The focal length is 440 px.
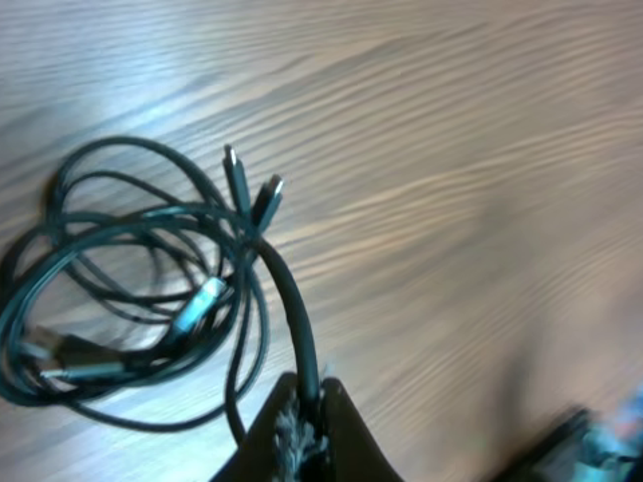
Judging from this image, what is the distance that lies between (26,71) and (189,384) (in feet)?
0.741

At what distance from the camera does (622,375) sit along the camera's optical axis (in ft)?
2.054

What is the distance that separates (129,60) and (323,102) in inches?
5.46

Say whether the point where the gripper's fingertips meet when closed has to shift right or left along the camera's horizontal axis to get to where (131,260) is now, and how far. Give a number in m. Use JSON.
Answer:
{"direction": "left", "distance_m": 0.123}

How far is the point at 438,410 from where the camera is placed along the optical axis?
44.8cm

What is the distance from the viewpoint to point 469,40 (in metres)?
0.397

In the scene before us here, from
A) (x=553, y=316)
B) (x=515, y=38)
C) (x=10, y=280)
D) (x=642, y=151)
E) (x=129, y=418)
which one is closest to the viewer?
(x=10, y=280)

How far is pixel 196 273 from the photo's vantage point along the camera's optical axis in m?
0.305

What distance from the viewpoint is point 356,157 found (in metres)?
0.357

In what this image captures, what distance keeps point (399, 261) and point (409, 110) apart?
0.132 m

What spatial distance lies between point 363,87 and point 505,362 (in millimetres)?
343

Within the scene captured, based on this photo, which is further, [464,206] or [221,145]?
[464,206]

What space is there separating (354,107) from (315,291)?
151mm

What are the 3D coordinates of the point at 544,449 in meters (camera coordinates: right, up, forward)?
(0.277, -0.259, 0.539)

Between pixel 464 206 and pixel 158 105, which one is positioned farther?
pixel 464 206

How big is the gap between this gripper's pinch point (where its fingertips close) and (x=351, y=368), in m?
0.302

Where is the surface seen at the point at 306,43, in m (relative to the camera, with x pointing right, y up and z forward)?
(-0.011, 0.146, 0.321)

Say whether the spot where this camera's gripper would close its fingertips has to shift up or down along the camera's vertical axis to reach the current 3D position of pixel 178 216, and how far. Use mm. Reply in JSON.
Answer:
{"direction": "up", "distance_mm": 51}

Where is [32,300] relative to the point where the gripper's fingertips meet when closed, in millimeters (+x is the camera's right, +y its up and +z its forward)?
(-171, -2, 162)

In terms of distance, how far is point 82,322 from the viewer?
275mm

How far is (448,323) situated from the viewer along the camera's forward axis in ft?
1.431

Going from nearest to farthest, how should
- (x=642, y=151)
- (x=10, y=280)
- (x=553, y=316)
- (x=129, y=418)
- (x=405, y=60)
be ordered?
(x=10, y=280), (x=129, y=418), (x=405, y=60), (x=553, y=316), (x=642, y=151)

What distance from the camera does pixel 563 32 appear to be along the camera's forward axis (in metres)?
0.457

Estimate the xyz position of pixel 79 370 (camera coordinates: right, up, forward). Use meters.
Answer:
(-0.153, -0.082, 0.272)

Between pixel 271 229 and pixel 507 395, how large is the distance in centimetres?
35.8

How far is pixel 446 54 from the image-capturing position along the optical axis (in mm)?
386

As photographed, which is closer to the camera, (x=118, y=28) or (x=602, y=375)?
(x=118, y=28)
